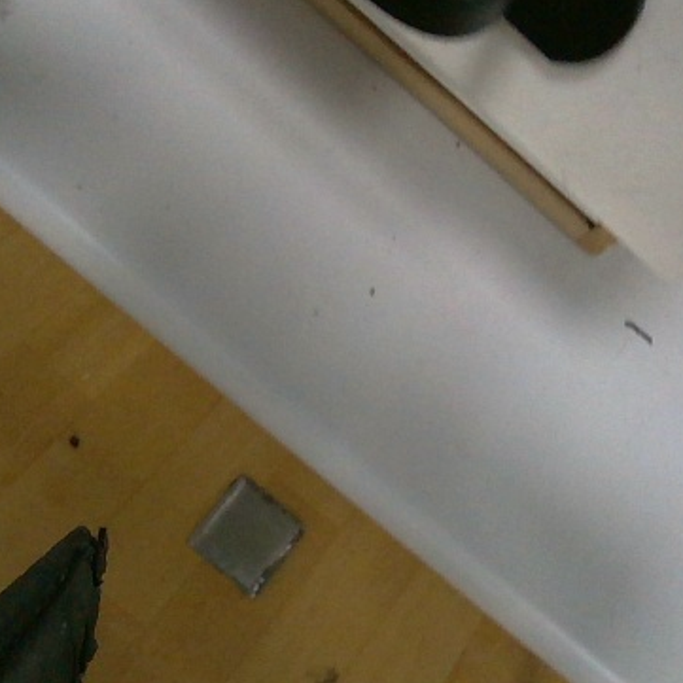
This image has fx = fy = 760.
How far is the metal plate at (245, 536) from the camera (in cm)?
105.2
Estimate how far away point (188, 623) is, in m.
0.994
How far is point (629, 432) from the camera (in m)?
0.324
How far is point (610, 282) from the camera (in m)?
0.346
